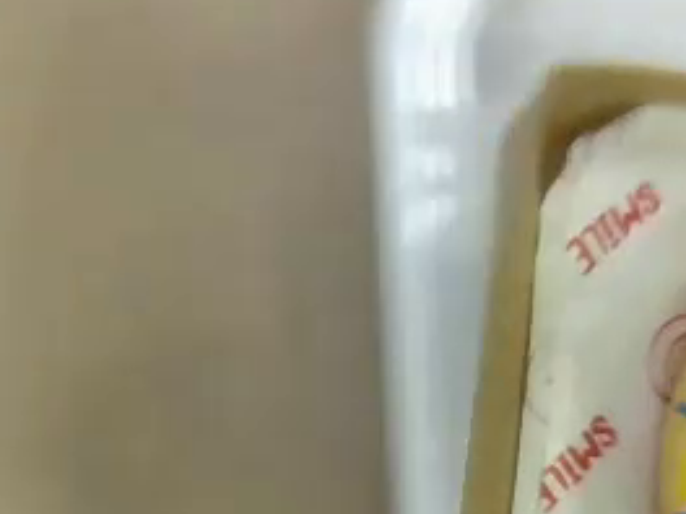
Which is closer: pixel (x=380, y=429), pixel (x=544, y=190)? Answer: pixel (x=544, y=190)
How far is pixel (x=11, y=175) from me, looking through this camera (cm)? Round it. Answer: 25
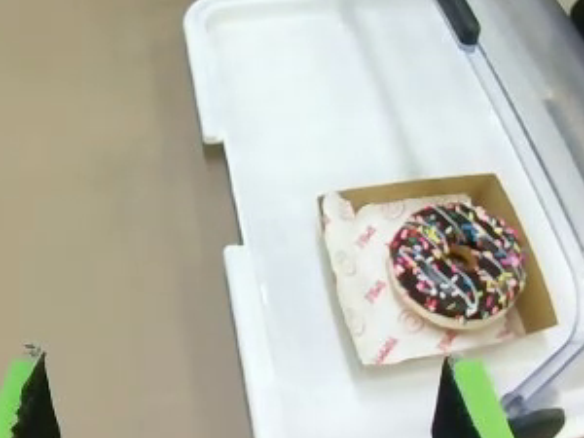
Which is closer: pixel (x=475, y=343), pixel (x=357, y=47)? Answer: pixel (x=475, y=343)
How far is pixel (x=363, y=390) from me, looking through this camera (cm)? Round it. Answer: 45
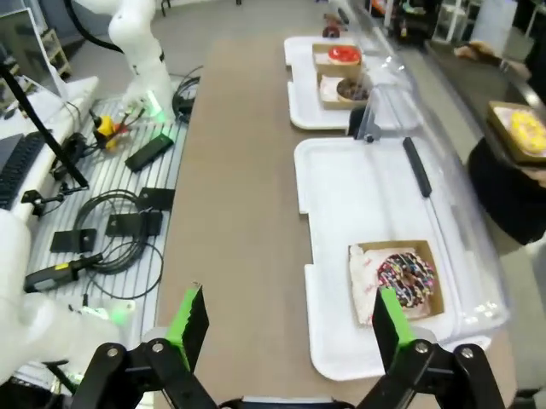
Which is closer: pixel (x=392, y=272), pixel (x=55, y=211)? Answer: pixel (x=392, y=272)
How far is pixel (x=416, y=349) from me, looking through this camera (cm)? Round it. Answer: 9
